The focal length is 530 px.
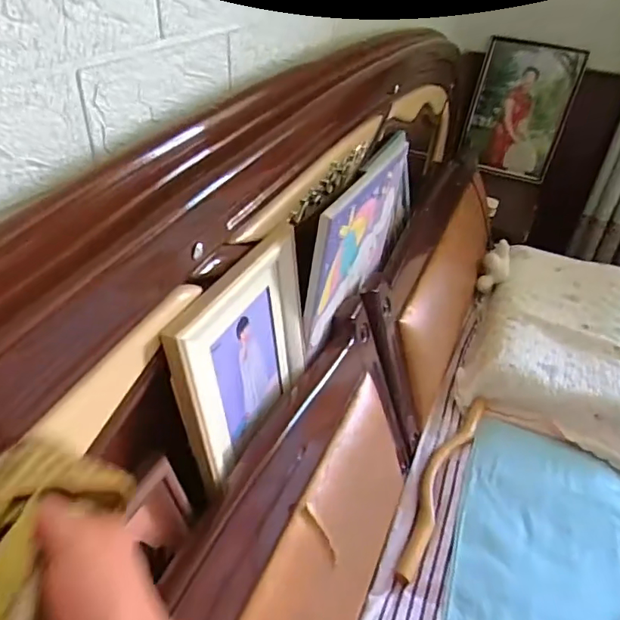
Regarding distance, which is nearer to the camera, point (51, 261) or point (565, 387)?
point (51, 261)

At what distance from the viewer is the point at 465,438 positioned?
1003 mm

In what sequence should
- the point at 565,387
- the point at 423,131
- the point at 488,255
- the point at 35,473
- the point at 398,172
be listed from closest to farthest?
1. the point at 35,473
2. the point at 398,172
3. the point at 565,387
4. the point at 488,255
5. the point at 423,131

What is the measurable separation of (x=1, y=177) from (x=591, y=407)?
1.055m

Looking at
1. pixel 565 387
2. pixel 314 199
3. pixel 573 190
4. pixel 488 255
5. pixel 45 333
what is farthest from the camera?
pixel 573 190

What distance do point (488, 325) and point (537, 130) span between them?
2.512 ft

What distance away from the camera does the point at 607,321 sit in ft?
3.742

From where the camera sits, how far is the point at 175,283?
0.466 meters

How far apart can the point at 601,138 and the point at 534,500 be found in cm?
113.2

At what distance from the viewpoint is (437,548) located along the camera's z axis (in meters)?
0.829

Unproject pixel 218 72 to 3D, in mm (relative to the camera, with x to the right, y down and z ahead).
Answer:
(-88, -227, 503)

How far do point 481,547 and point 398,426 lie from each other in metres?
0.225

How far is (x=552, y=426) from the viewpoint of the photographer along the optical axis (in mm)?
1012

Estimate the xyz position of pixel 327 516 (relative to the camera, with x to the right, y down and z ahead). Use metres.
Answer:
(0.021, 0.255, 0.649)

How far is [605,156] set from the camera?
1.539 meters

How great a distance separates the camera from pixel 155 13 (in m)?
0.409

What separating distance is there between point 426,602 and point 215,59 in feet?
2.515

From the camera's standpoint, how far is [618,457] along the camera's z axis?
0.967 m

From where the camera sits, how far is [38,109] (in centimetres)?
34.2

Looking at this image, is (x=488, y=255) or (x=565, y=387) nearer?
(x=565, y=387)

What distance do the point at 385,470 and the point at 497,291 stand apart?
62.8cm

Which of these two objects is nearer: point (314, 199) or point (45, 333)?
point (45, 333)

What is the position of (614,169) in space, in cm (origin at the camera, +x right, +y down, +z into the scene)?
(88.2, -40.6, 152.5)
